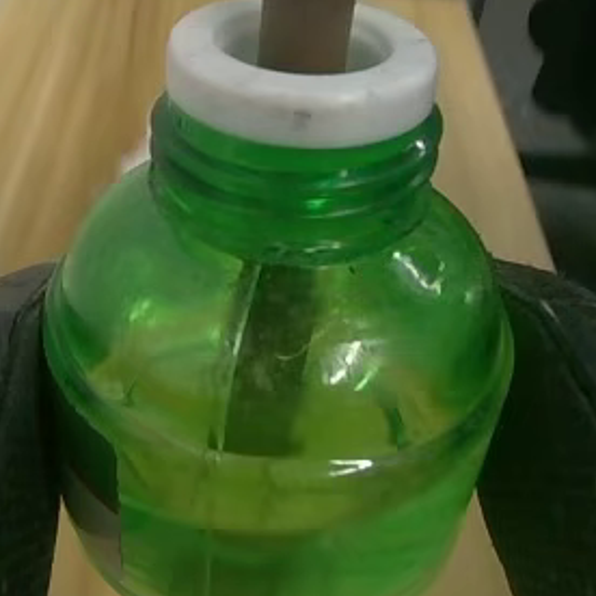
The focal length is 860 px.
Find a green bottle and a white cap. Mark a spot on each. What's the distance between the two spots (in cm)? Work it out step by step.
Green bottle: pixel (279, 337), depth ≈ 6.9 cm
White cap: pixel (378, 100), depth ≈ 6.3 cm
Difference in the image plane ≈ 1.9 cm
Depth difference = 6.9 − 6.3 = 0.6 cm
Total distance = √(difference in the image plane² + depth difference²) = √(1.9² + 0.6²) = 2.0 cm
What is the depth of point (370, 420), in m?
0.07
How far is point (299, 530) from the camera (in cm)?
7.0
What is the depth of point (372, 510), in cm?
7.1
